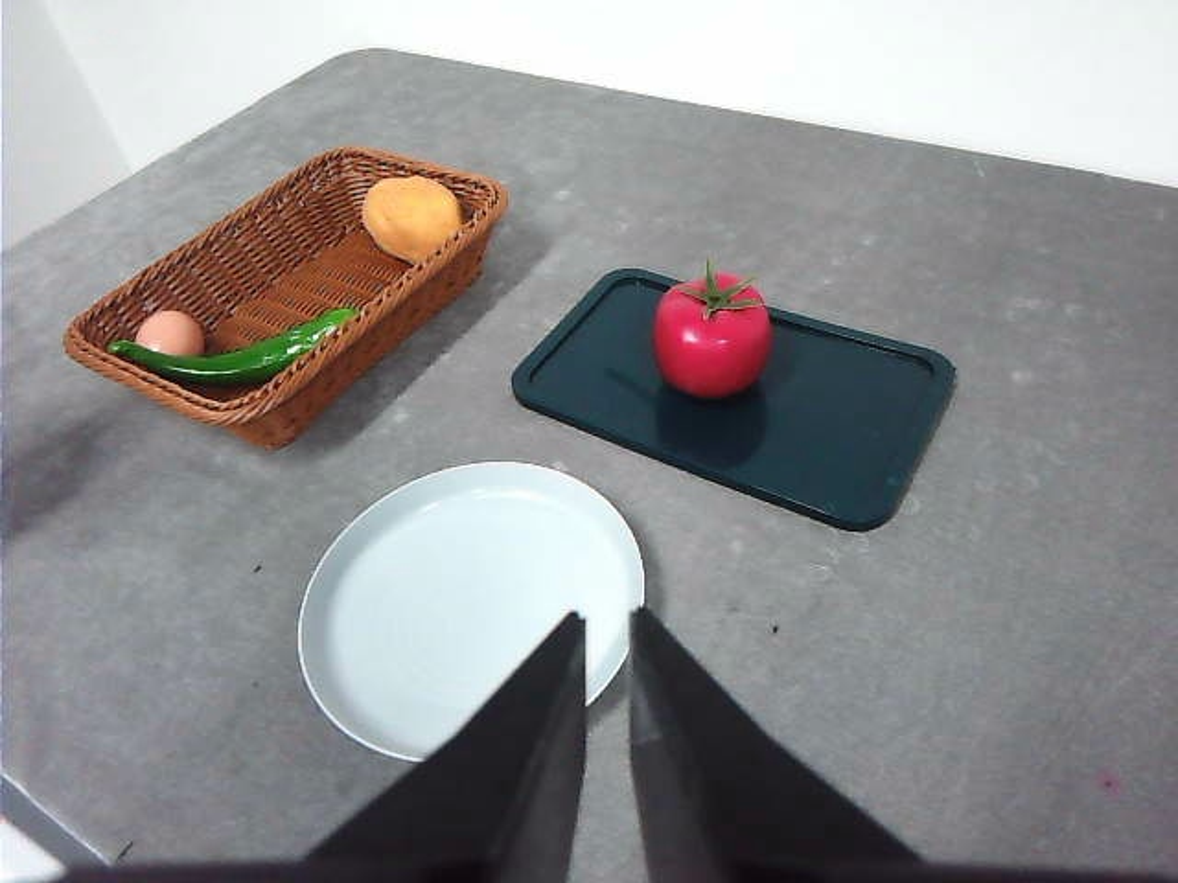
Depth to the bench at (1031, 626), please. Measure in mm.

426 millimetres.

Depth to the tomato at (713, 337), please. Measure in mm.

503 millimetres.

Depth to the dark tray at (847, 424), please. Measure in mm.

524 millimetres.

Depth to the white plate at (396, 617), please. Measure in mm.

455 millimetres.

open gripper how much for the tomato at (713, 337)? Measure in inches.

2.9 inches.

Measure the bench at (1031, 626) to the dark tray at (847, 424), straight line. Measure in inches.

6.2 inches.

